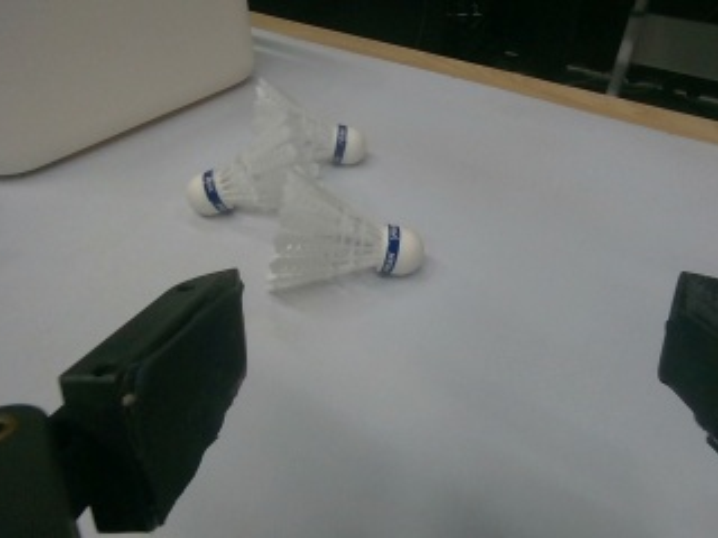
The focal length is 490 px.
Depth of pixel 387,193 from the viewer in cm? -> 32.8
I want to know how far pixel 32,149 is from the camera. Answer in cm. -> 33.8
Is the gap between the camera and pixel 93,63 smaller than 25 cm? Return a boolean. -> False
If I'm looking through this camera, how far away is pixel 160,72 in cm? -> 38.2
